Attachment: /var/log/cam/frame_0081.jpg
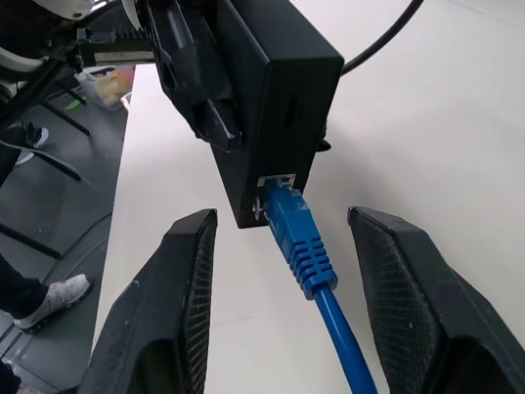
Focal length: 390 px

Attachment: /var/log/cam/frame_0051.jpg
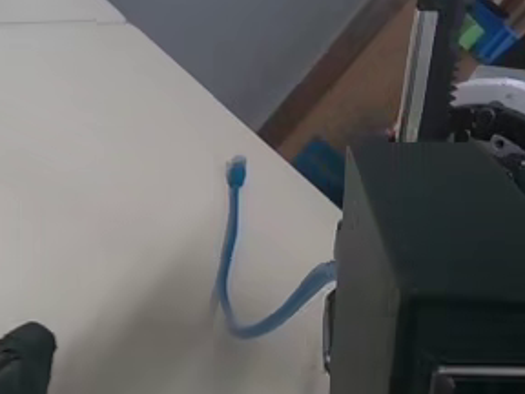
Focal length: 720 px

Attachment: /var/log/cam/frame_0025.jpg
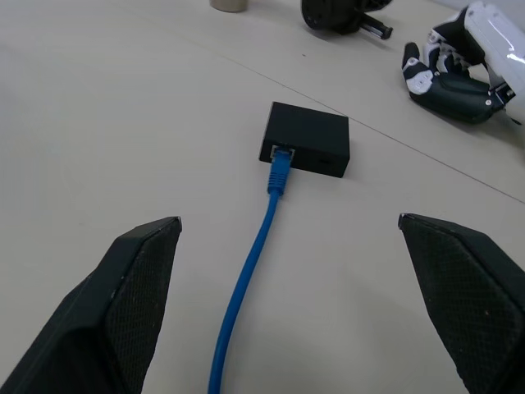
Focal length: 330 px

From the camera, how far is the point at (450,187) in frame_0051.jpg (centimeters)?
9.7

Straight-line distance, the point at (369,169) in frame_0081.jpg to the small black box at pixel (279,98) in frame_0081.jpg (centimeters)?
17.9

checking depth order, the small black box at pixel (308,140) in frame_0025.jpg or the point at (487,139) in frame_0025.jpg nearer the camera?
small black box at pixel (308,140) in frame_0025.jpg

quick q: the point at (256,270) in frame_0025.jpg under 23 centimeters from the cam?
yes

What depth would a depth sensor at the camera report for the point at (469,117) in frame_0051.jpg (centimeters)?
19.2

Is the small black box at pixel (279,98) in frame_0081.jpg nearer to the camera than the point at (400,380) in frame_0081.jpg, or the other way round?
point at (400,380) in frame_0081.jpg

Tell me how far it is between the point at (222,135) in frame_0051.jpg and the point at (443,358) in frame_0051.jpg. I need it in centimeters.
58.4

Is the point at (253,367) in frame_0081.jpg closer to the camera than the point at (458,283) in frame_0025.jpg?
no

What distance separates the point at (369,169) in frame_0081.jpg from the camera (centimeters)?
26.2

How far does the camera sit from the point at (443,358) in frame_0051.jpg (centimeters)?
6.9

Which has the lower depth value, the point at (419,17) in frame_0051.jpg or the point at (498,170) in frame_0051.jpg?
point at (498,170) in frame_0051.jpg

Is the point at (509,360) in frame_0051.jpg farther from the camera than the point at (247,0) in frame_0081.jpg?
no

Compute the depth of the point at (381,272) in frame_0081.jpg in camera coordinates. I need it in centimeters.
8.0

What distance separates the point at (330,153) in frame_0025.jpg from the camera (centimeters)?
20.4

